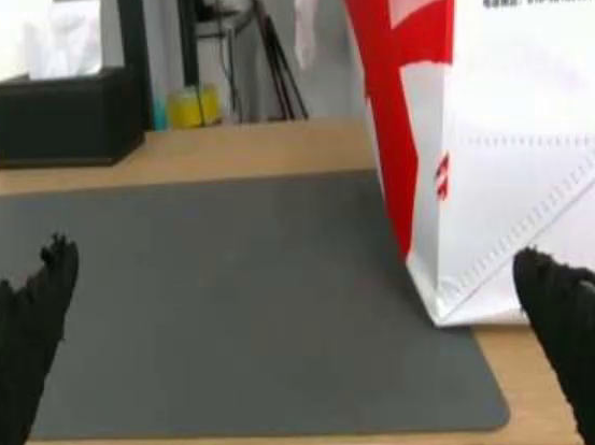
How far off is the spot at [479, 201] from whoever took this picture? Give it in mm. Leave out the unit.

348

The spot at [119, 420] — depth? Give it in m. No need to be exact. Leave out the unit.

0.31

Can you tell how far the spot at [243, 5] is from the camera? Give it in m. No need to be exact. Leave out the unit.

2.53

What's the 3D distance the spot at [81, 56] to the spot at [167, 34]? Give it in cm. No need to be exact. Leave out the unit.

53

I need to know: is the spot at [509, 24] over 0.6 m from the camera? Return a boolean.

False

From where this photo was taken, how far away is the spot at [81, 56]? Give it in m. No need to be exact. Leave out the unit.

0.79

